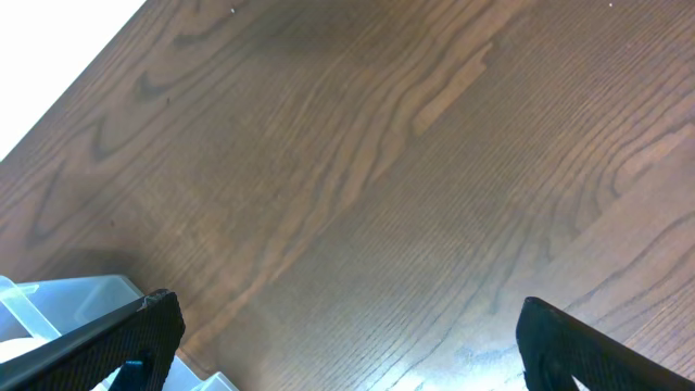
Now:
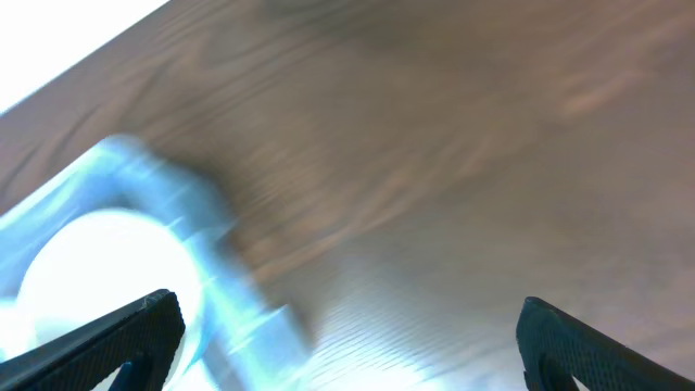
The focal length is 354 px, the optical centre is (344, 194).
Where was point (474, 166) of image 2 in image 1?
[357, 196]
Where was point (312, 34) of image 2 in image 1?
[184, 108]
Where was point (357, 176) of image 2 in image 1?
[254, 231]
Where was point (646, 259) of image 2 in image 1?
[534, 244]
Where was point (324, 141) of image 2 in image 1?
[217, 206]
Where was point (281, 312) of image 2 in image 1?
[218, 375]
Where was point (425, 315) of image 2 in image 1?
[347, 348]
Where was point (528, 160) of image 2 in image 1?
[404, 178]
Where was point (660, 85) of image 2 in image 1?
[504, 80]
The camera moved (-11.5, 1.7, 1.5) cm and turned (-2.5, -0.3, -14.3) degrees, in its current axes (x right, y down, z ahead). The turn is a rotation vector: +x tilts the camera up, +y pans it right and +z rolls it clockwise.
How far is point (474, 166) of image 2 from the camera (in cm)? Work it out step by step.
Match in image 1: (357, 196)
Lens distortion: small
Corrected for the turn = (357, 196) rotated by (2.5, 0.3, 14.3) degrees = (360, 184)
Disparity in x = 360 − 474 = -114 px
Pixels from centre = 360 − 344 = 16 px
Depth = (focal length × move right − pixels from centre × move ahead) ÷ disparity = (354 × (-11.5) − 16 × 1.5) ÷ (-114) = (-4071 − 24) ÷ (-114) = -4095 ÷ (-114) = 35.9 cm
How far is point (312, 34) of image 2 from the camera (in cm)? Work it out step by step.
Match in image 1: (184, 108)
Lens distortion: small
Corrected for the turn = (184, 108) rotated by (2.5, 0.3, 14.3) degrees = (212, 55)
Disparity in x = 212 − 312 = -100 px
Pixels from centre = 212 − 344 = -132 px
Depth = (focal length × move right − pixels from centre × move ahead) ÷ disparity = (354 × (-11.5) − (-132) × 1.5) ÷ (-100) = (-4071 − (-198)) ÷ (-100) = -3873 ÷ (-100) = 38.7 cm
